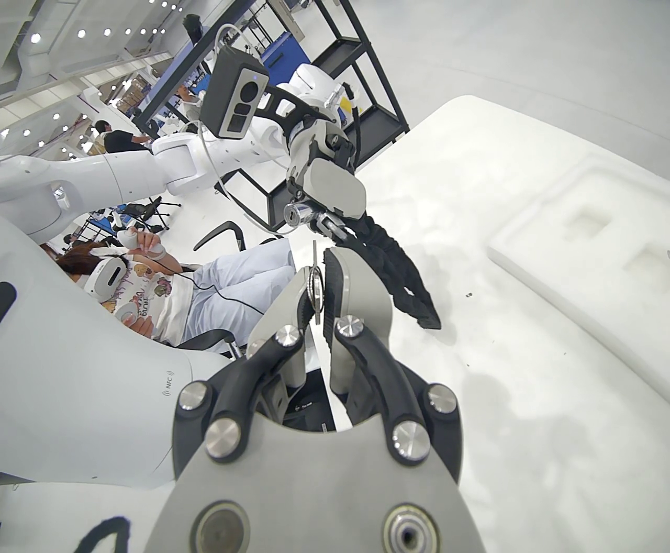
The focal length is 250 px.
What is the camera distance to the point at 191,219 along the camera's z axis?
11.562 ft

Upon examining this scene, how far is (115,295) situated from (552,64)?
2275mm

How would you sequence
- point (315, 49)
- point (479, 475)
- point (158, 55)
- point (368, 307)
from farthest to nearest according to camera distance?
point (158, 55)
point (315, 49)
point (479, 475)
point (368, 307)

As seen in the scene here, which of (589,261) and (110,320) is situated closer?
(589,261)

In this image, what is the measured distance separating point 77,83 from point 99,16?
1.29m

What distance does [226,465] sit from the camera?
5.4 cm

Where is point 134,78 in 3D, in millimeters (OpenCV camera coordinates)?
(-4036, -3835, 4926)

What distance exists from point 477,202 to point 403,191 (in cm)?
16.9

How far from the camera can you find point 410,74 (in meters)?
2.08

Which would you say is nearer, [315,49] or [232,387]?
[232,387]

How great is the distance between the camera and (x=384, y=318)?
0.10 m

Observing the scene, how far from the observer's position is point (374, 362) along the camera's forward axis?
7.4 cm

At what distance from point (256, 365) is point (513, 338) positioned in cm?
37.8

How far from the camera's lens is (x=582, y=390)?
0.26 m

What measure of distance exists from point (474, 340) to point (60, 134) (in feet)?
24.51

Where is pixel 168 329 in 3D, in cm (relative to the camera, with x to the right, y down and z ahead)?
(-53.7, 22.6, 82.6)

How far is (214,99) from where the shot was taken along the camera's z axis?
207 millimetres

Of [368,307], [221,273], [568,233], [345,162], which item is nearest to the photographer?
[368,307]

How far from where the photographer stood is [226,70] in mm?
191

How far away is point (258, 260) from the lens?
0.91m

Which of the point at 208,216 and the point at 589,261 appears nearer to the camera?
the point at 589,261

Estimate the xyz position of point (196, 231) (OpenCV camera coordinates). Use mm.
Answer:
(-1663, -384, 3137)

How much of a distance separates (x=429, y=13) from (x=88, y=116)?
240.45 inches
